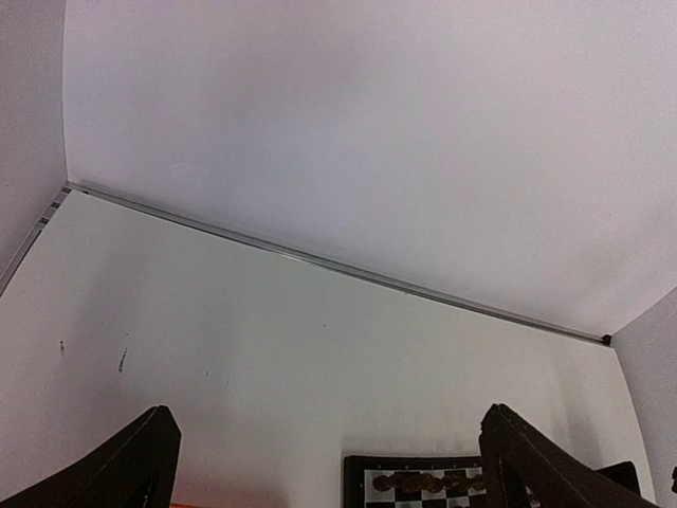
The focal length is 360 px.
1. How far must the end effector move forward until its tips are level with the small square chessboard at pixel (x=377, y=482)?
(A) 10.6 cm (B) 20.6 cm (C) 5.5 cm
A
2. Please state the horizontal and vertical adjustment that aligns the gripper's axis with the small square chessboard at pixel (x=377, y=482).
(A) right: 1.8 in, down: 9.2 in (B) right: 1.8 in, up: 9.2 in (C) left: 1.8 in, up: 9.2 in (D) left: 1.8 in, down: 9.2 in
A
